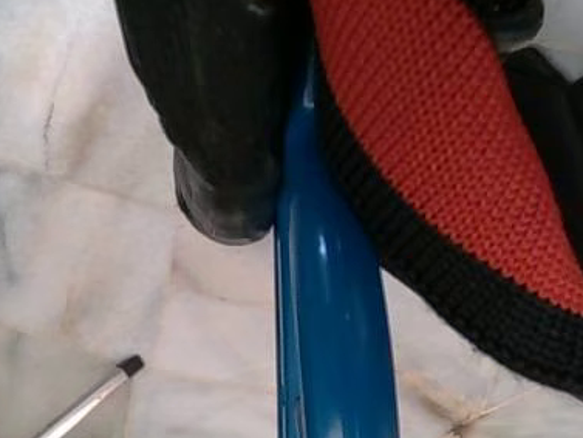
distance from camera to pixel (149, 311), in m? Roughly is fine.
~0.94 meters
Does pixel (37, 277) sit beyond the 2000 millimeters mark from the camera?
no
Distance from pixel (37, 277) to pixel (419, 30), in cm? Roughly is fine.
~97 centimeters
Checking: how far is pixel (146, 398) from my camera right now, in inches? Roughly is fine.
~39 inches
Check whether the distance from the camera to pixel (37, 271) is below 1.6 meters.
yes
